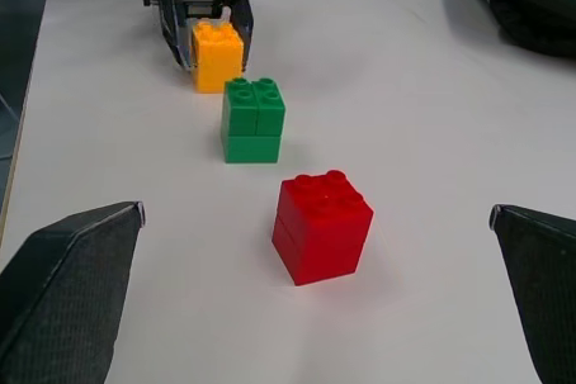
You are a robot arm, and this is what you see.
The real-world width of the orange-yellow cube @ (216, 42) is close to 3.4 centimetres.
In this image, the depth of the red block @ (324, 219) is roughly 21.8 centimetres.
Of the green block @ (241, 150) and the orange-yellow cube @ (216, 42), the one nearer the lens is the green block.
